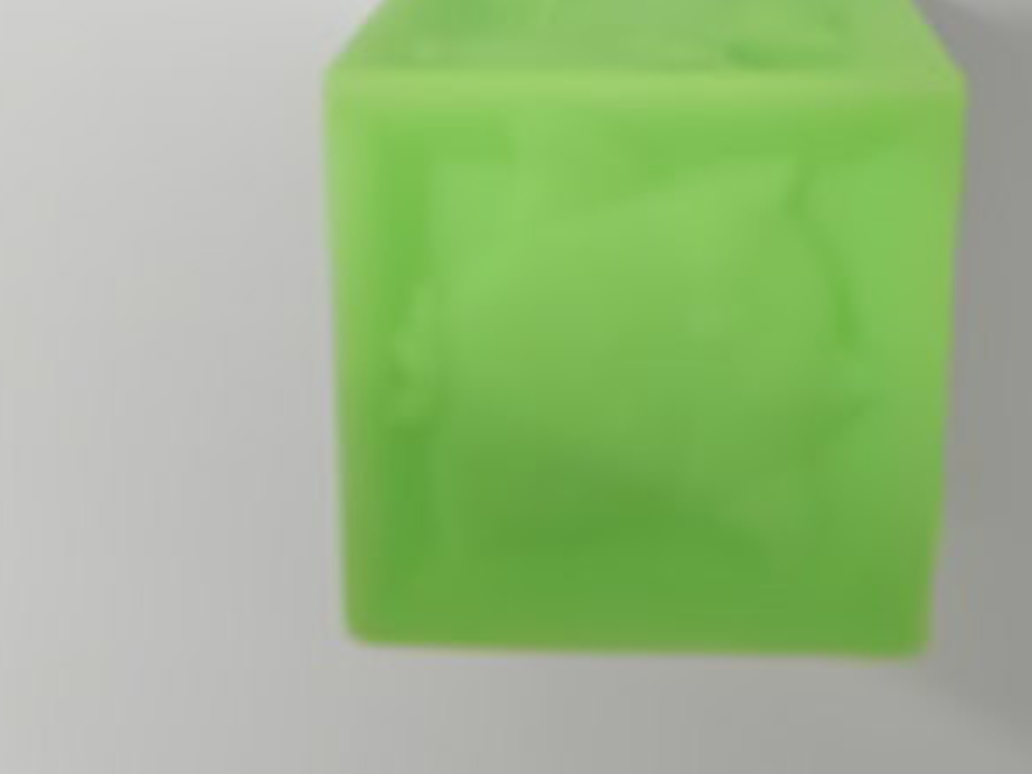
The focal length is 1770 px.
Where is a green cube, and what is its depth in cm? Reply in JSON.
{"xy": [641, 201], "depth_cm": 15.2}
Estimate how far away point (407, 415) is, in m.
0.156
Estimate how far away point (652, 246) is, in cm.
15.3
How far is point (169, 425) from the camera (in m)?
0.265
